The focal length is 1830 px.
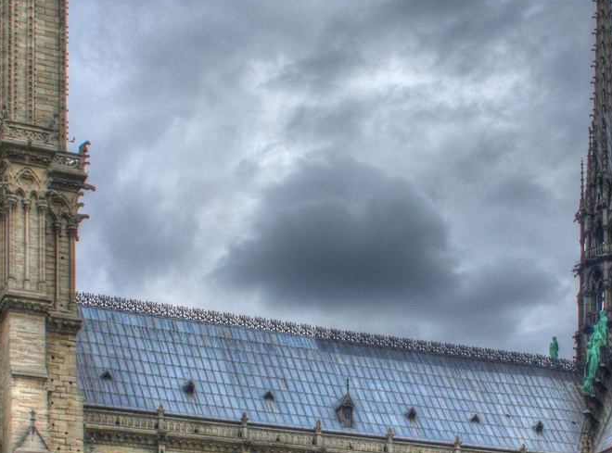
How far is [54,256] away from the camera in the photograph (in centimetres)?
7063

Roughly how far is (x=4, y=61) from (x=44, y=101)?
7.23 ft

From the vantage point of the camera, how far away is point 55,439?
67446mm

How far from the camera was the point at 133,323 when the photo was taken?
79.8 metres

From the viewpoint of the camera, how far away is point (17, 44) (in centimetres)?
7227

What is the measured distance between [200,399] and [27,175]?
13506 mm

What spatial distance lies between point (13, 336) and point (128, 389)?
995cm

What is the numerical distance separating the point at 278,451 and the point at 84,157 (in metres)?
14.8

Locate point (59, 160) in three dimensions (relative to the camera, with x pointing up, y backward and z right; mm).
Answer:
(2563, -71966, -9600)

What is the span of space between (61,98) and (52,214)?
4.84m

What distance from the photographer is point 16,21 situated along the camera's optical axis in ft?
238

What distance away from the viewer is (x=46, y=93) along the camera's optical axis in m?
72.3

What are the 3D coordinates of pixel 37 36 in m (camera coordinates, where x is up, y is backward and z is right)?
(7.50, -72.94, -10.58)

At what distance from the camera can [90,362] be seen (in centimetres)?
7631

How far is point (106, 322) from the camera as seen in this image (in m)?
79.0

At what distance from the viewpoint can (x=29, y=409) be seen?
65818mm

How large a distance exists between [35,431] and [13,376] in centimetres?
225

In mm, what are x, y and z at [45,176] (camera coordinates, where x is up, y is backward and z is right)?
(1889, -69833, -9841)
